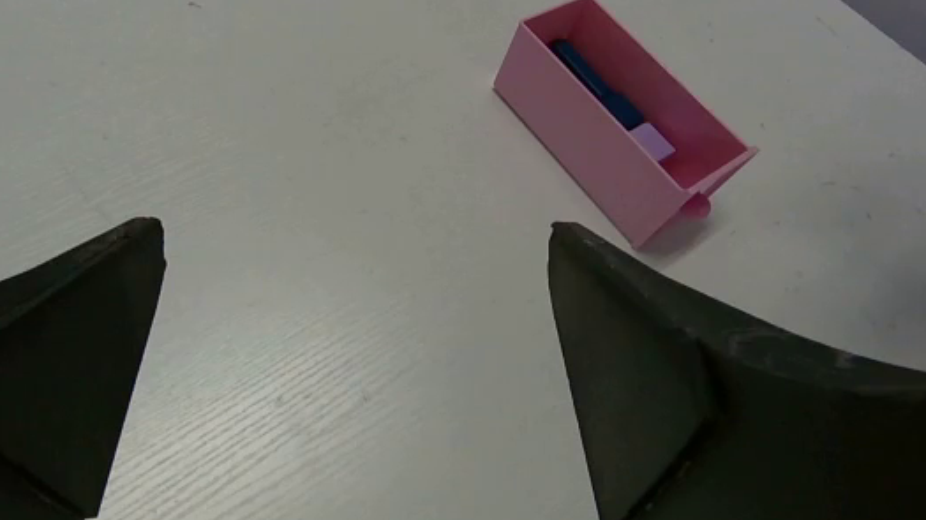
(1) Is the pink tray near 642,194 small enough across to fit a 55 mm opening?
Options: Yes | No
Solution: No
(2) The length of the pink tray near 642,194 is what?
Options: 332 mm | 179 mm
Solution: 179 mm
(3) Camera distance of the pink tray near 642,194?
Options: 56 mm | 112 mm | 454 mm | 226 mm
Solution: 454 mm
